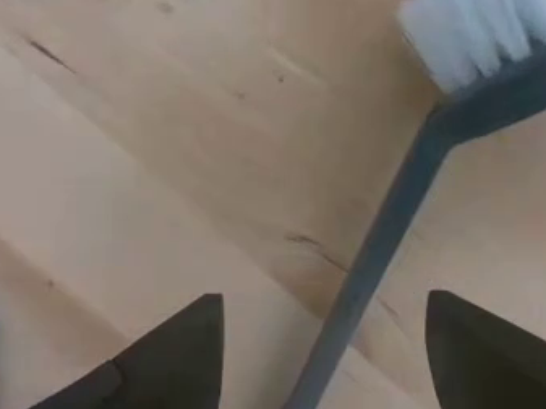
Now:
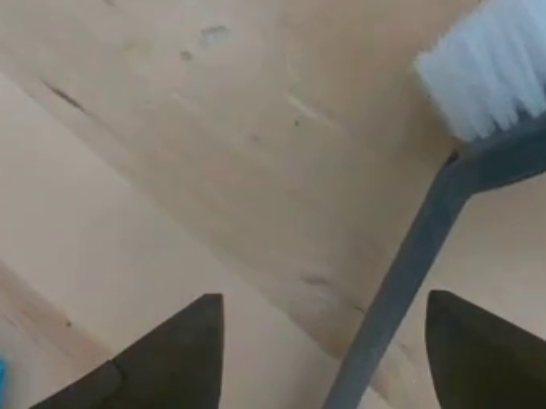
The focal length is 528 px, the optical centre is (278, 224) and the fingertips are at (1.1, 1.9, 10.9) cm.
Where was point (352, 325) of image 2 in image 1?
[335, 283]
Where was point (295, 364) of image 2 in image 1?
[278, 324]
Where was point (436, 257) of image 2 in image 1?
[417, 210]
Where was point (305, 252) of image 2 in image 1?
[288, 211]
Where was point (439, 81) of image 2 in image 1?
[421, 29]
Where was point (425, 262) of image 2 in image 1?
[406, 216]
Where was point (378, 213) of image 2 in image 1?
[360, 169]
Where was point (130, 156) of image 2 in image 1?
[113, 114]
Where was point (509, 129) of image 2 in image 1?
[491, 75]
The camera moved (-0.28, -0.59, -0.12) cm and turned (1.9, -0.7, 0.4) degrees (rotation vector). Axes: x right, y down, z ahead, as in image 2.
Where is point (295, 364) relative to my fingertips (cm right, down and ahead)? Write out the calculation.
In image 1: (278, 324)
Lens distortion: small
Without the rotation = (278, 324) rotated by (-1.9, 0.7, -0.4) degrees = (285, 342)
Shift in y = 342 - 364 = -22 px
Pixels from centre = 342 - 224 = 118 px
Depth = (focal length * move down - pixels from centre * move ahead) / shift = (528 * (-0.59) - 118 * (-0.12)) / (-22) = (-311.52 - (-14.16)) / (-22) = -297.36 / (-22) = 13.5 cm
Right of the camera = (x - centre x) * depth / focal length = (295 - 278) * 13.5 / 528 = 0.4 cm
Down from the camera = (y - centre y) * depth / focal length = (364 - 224) * 13.5 / 528 = 3.6 cm
Offset = (right, down, depth) - fingertips = (0.4, 3.6, 13.5) - (1.1, 1.9, 10.9) = (-0.7, 1.7, 2.6) cm
If I closed now, would that point be between the fingertips? no
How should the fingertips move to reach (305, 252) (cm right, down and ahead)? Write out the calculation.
In image 1: (288, 211)
Lens distortion: small
Without the rotation = (288, 211) rotated by (-1.9, 0.7, -0.4) degrees = (294, 228)
Shift in y = 228 - 252 = -24 px
Pixels from centre = 228 - 224 = 4 px
Depth = (focal length * move down - pixels from centre * move ahead) / shift = (528 * (-0.59) - 4 * (-0.12)) / (-24) = (-311.52 - (-0.48)) / (-24) = -311.04 / (-24) = 13.0 cm
Right of the camera = (x - centre x) * depth / focal length = (305 - 278) * 13.0 / 528 = 0.7 cm
Down from the camera = (y - centre y) * depth / focal length = (252 - 224) * 13.0 / 528 = 0.7 cm
Offset = (right, down, depth) - fingertips = (0.7, 0.7, 13.0) - (1.1, 1.9, 10.9) = (-0.4, -1.2, 2.1) cm
If I closed now, would that point be between the fingertips? no
